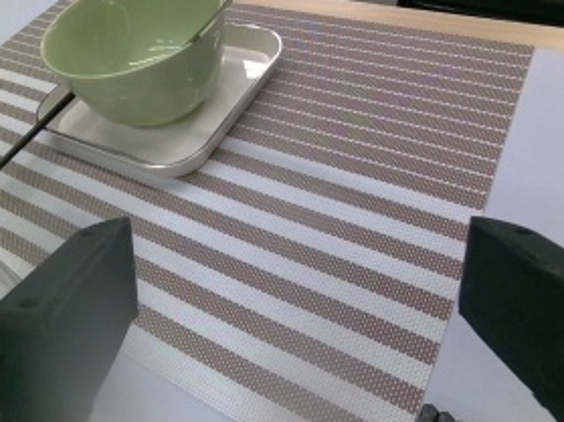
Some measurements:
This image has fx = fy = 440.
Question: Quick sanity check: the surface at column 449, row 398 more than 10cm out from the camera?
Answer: yes

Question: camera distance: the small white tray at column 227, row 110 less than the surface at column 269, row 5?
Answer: yes

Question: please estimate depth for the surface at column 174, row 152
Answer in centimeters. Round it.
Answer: 29cm

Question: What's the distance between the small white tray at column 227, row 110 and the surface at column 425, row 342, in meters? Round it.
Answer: 0.20m

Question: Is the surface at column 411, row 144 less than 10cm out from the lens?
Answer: no

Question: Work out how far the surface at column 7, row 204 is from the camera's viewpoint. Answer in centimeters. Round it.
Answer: 29cm

